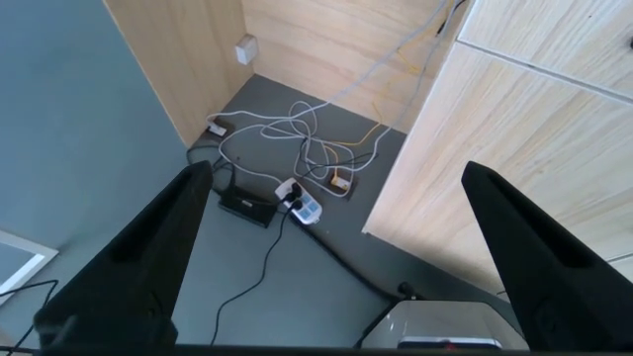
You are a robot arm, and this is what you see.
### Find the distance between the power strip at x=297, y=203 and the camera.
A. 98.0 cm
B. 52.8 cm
A.

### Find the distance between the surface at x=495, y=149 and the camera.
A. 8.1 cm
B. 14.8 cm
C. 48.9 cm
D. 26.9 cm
C.

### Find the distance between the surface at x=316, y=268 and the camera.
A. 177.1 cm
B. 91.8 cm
B.

